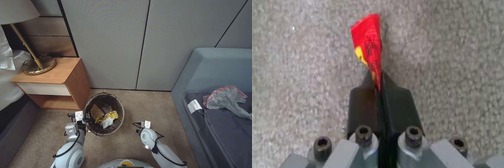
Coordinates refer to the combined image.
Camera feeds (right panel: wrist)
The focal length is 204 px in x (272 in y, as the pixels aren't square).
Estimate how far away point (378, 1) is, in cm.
12.7
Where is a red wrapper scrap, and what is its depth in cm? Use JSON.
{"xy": [369, 46], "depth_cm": 11.9}
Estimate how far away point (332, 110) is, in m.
0.134
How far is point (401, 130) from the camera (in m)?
0.095
